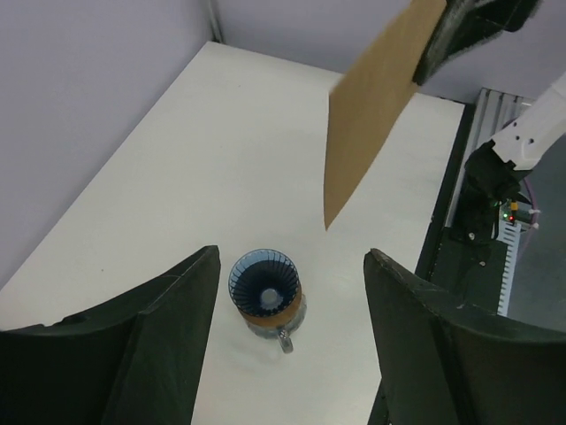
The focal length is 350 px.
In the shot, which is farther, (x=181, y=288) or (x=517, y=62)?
(x=517, y=62)

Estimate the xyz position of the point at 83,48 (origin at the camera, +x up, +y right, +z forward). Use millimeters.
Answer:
(317, -393, 658)

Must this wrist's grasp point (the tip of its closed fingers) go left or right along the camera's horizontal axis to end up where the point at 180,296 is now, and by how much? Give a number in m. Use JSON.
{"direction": "left", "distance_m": 0.032}

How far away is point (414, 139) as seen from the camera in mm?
761

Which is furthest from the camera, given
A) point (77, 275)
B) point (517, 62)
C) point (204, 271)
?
point (517, 62)

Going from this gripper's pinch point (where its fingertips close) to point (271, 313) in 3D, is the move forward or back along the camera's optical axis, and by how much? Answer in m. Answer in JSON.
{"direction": "forward", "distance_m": 0.306}

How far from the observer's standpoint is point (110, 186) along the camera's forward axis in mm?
755

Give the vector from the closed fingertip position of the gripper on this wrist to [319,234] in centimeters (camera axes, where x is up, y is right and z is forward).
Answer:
(-2.1, 6.1, 51.7)

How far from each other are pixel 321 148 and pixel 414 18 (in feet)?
2.117

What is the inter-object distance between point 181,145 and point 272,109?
23.2 cm

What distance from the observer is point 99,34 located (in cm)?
67.8

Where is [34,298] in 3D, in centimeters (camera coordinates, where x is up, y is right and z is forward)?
(-16.2, -47.6, 64.4)

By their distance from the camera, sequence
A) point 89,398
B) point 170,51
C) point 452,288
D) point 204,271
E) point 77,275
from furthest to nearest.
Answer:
point 170,51 → point 77,275 → point 452,288 → point 204,271 → point 89,398

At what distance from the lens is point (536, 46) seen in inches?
27.34

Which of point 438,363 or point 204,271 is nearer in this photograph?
point 438,363

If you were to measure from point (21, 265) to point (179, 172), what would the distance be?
361mm

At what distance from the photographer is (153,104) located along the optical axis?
87.3 cm

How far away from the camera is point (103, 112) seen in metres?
0.745

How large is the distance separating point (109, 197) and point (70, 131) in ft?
0.495

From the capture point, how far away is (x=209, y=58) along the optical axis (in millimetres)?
940

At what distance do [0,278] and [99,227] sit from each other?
195mm

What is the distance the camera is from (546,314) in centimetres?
56.4

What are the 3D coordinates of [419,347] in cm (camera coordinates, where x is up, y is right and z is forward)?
(-3.3, 3.2, 8.3)

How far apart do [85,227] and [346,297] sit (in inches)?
21.44

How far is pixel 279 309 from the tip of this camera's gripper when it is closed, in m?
0.333

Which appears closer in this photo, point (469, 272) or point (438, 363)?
point (438, 363)

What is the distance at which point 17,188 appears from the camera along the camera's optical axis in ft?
2.061
